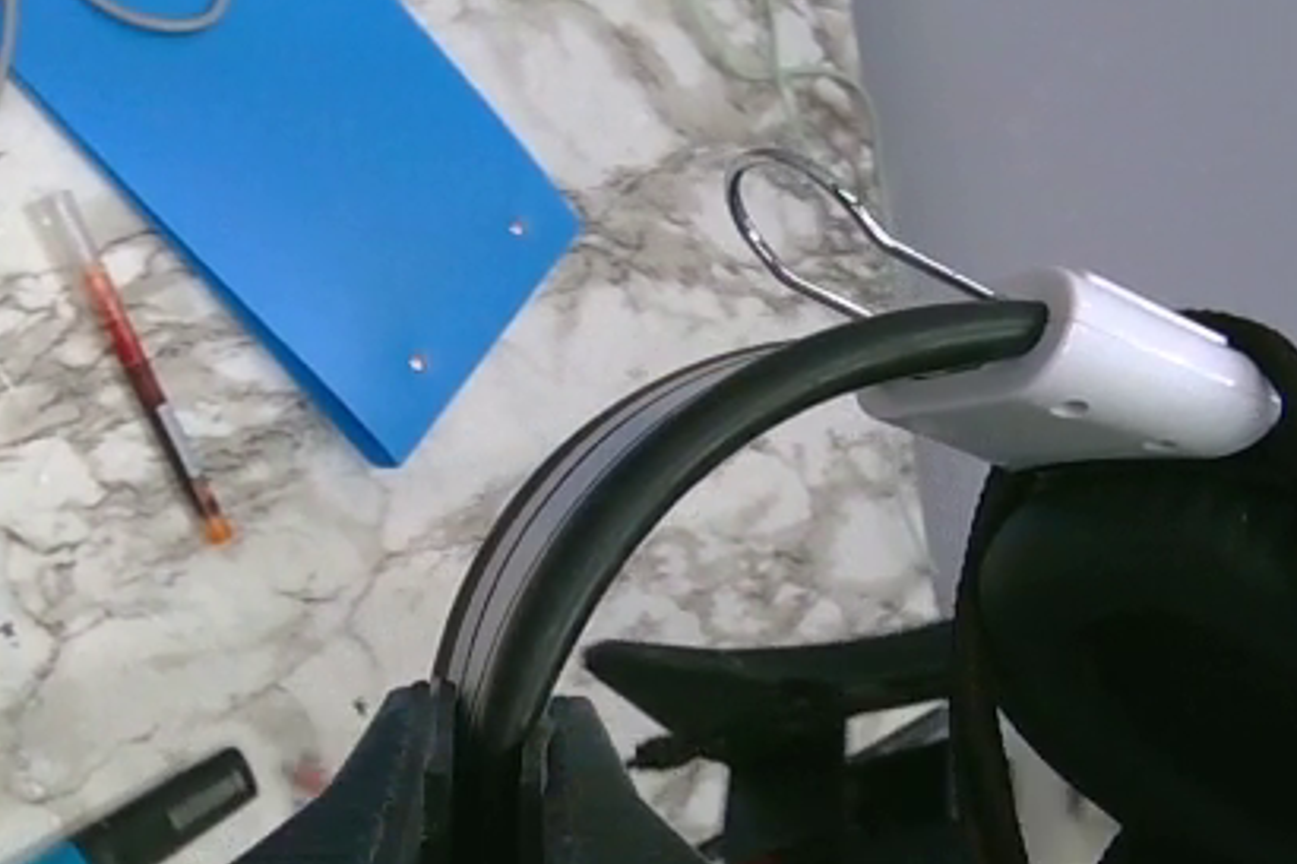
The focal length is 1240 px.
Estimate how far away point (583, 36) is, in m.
0.631
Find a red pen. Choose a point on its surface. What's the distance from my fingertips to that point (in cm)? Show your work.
Where the fingertips would meet: pixel (501, 717), depth ≈ 14.9 cm
Red pen: pixel (58, 213), depth ≈ 45.1 cm
Forward = object depth - fingertip depth = 45.1 - 14.9 = 30.2 cm
Right of the fingertips ≈ -17.6 cm
Down from the fingertips ≈ -14.5 cm
Distance = √(forward² + right² + down²) = √(30.2² + (-17.6)² + (-14.5)²) = 37.8 cm
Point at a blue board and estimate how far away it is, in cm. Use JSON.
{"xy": [305, 147], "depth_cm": 51.0}
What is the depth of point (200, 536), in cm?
49.1
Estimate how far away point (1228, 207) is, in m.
0.690
